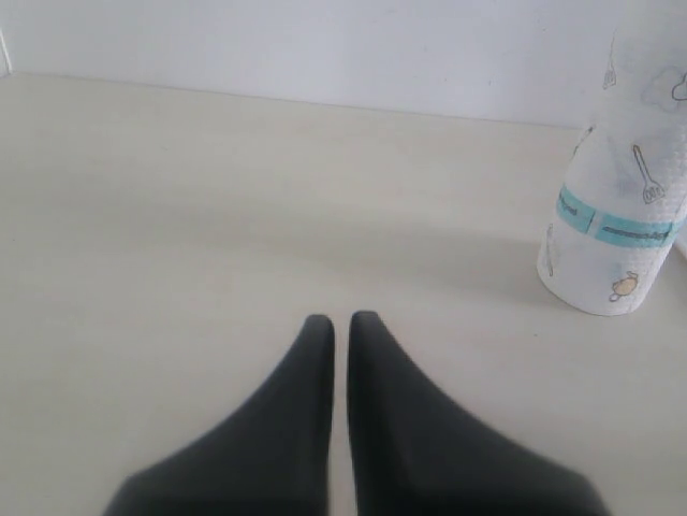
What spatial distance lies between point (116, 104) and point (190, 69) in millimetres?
100

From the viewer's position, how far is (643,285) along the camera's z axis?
1.242 feet

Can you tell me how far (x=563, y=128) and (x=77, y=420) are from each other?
0.607 m

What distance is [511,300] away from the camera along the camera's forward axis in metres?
0.394

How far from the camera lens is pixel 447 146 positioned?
600 millimetres

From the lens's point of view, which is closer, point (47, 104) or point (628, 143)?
point (628, 143)

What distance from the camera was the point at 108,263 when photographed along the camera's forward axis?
396 millimetres

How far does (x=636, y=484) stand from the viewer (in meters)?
0.282

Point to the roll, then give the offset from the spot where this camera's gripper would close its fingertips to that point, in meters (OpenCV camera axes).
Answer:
(617,238), offset (0.181, -0.029, 0.233)

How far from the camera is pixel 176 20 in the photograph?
628 mm

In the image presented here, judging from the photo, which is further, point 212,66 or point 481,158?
point 212,66

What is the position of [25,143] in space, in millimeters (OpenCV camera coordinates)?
(-317, -91, 536)

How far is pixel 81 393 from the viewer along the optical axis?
0.304m

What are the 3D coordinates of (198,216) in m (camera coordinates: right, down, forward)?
(-0.123, -0.015, 0.454)

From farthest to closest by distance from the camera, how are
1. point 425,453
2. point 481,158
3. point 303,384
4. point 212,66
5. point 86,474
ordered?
point 212,66
point 481,158
point 86,474
point 303,384
point 425,453

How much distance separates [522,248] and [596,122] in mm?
137

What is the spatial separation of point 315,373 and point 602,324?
35.3cm

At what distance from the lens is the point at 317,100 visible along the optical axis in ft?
2.197
